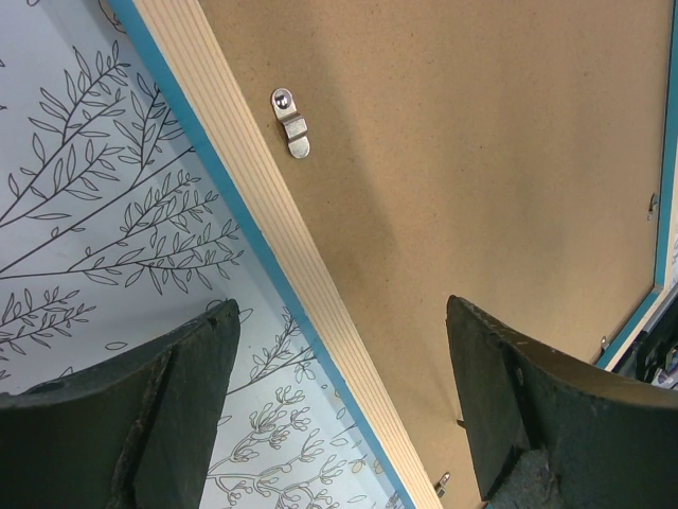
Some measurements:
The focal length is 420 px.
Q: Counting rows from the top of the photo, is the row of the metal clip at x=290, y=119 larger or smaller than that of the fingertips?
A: smaller
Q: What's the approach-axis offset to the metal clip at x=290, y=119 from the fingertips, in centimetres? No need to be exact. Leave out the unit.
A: 4
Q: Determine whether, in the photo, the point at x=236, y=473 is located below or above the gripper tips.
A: below
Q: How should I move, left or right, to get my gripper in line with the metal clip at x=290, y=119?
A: left
